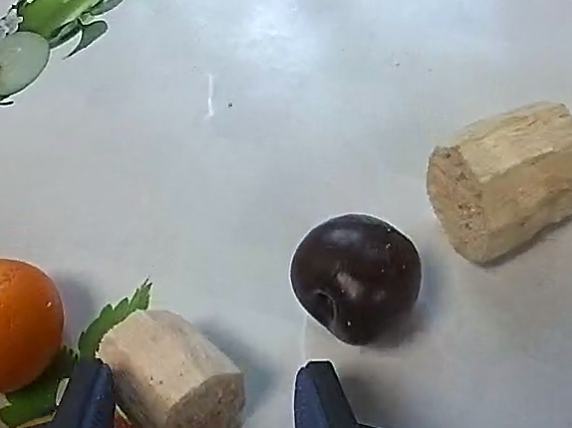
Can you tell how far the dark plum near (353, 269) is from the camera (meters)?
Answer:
0.122 meters.
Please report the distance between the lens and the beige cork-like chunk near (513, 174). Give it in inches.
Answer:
4.6 inches.
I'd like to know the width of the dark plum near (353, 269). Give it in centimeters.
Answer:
2.7 centimeters.
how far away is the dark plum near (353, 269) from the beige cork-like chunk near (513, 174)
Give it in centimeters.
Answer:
4.0 centimeters.
